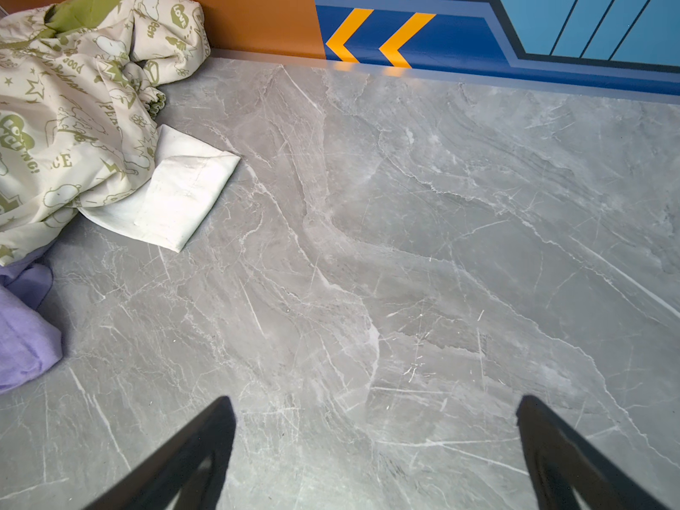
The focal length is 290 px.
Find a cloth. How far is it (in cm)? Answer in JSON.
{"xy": [162, 213], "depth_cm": 33.4}
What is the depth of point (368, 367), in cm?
26.5
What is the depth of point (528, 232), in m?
0.31
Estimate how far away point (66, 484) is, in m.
0.24
